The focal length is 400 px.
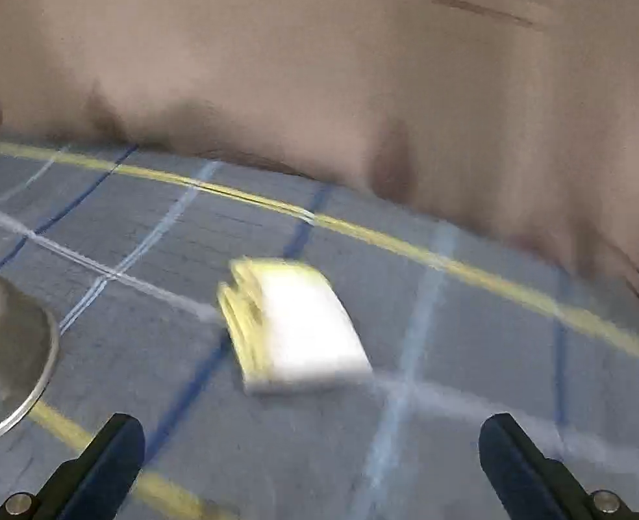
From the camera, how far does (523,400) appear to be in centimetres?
20.7

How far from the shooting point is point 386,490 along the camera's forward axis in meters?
0.162

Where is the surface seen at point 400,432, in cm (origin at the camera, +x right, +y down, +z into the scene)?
(4.2, 8.7, 18.7)

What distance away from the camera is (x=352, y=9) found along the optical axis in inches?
9.56

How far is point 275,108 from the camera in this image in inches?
12.07

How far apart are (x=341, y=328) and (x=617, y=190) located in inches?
9.52

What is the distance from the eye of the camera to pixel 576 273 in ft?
0.956

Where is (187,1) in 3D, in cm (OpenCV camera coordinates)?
(-10.4, -21.1, 26.2)

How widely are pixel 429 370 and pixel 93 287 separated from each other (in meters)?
0.224

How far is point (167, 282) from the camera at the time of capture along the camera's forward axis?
0.829ft

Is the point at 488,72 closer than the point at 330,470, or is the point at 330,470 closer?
the point at 330,470

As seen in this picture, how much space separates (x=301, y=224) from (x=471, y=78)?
0.535 feet

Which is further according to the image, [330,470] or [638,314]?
[638,314]

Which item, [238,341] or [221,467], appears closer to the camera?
[221,467]

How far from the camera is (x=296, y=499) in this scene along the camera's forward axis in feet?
0.509

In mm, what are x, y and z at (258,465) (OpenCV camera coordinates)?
(-28, 94, 166)

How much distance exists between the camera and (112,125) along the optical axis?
0.346 m

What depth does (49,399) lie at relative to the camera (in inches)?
6.81

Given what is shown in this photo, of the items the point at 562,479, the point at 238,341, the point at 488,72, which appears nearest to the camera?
the point at 562,479

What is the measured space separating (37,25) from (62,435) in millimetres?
394

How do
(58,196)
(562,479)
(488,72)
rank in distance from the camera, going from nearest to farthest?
(562,479)
(488,72)
(58,196)

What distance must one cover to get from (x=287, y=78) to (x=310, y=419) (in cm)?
24.4

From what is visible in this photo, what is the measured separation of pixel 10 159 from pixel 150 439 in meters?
0.435
